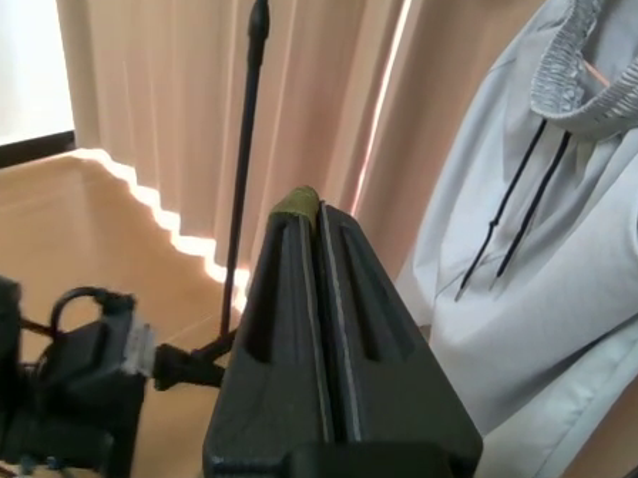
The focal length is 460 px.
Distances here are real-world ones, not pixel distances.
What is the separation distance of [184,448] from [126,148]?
117.8cm

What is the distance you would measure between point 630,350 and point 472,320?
7.50 inches

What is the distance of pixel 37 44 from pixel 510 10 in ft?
5.748

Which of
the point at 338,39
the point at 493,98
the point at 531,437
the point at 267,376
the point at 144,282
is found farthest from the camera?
the point at 144,282

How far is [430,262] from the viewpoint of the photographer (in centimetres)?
68.8

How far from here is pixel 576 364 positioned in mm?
355

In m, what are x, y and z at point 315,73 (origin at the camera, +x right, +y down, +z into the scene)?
(-0.009, -0.350, 0.974)

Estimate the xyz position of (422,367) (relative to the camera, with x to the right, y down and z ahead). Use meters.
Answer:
(0.019, 0.025, 0.090)

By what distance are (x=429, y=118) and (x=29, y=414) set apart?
723mm

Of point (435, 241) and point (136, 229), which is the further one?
point (136, 229)

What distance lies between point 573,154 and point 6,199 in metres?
1.849

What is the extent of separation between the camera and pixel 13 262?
4.536ft

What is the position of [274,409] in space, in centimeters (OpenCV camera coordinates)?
(-0.8, 2.8, 7.6)

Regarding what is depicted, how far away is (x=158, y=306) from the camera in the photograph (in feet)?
4.294

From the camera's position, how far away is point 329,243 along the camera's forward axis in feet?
0.391

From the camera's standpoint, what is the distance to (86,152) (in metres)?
1.924

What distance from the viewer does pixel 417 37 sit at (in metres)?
0.741

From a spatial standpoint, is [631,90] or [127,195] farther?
[127,195]

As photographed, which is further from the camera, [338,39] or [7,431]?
[338,39]

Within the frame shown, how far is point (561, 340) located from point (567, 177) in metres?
0.147

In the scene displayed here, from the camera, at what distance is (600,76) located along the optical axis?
436 mm

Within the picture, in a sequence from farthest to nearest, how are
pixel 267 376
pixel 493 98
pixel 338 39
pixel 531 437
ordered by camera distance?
pixel 338 39, pixel 493 98, pixel 531 437, pixel 267 376

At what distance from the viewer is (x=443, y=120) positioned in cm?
80.4
